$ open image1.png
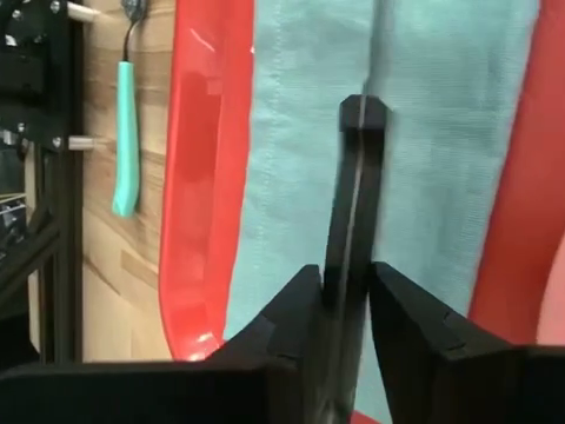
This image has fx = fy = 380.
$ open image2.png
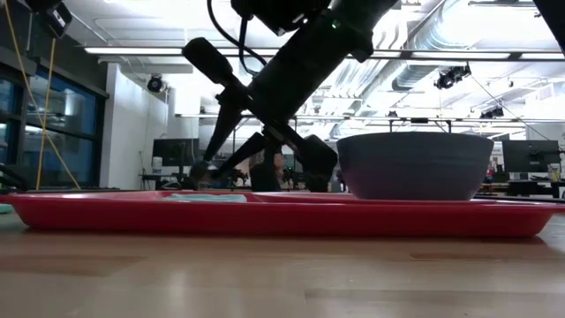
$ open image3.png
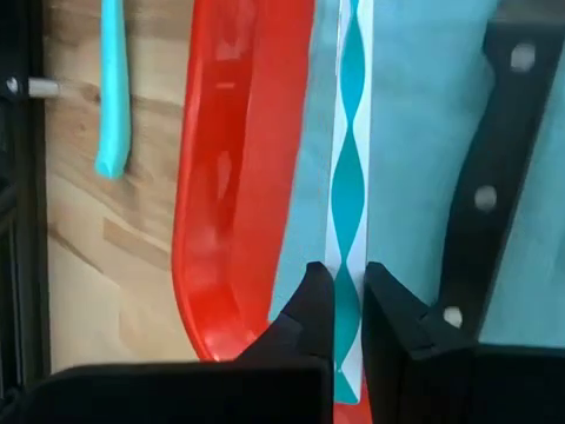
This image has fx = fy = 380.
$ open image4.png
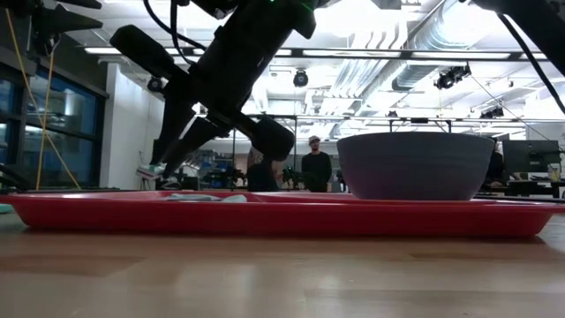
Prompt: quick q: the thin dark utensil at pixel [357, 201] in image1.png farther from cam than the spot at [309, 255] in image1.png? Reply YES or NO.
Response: NO

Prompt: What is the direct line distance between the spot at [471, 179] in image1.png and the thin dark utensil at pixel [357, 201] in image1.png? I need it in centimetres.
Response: It comes to 4.8 centimetres.

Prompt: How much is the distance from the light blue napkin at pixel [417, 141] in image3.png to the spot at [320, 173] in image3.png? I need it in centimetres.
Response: 3.9 centimetres or so.

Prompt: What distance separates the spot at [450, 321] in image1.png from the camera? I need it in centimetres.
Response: Somewhere near 6.6 centimetres.

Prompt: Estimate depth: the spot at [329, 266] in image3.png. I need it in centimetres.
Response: That's 9.7 centimetres.

